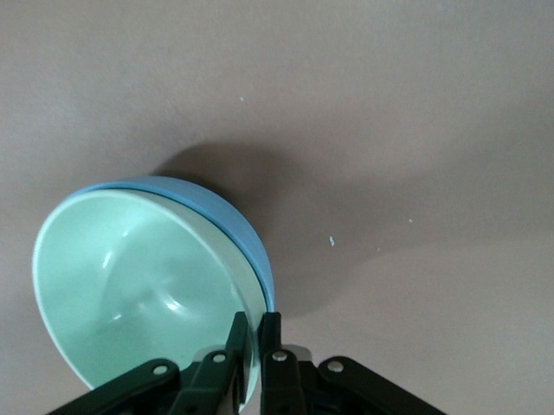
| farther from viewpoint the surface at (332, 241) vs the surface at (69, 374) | surface at (69, 374) |
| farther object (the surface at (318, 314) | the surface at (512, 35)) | surface at (318, 314) |
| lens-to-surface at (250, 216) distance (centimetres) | 21.2 |
